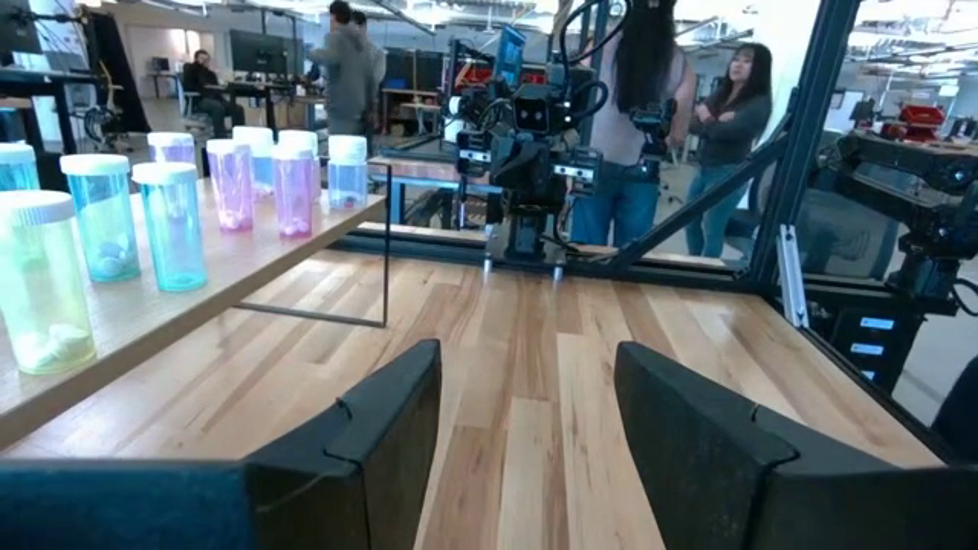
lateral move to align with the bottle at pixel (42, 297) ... 6.6 in to the left
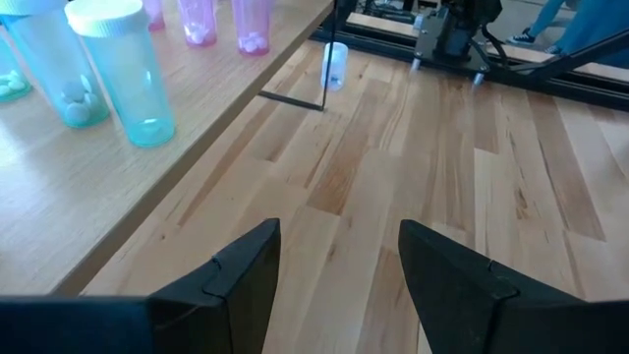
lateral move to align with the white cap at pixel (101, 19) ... 3.5 in to the left
